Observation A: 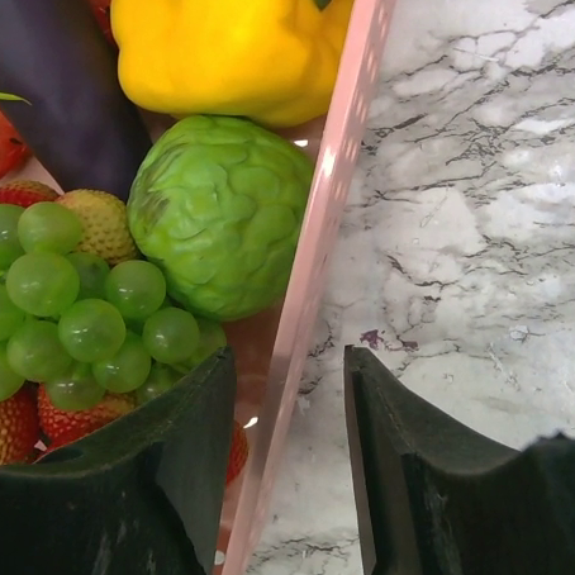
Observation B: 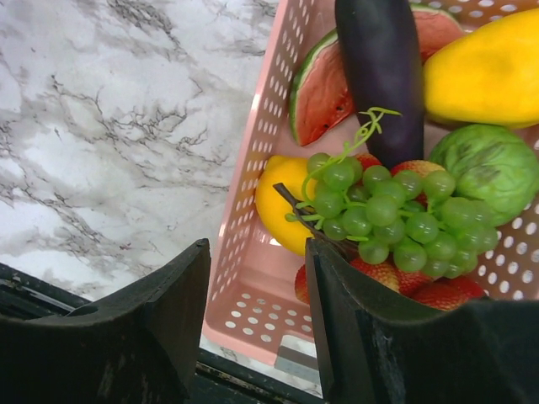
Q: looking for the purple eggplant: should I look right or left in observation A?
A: Left
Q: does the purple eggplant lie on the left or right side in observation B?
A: Right
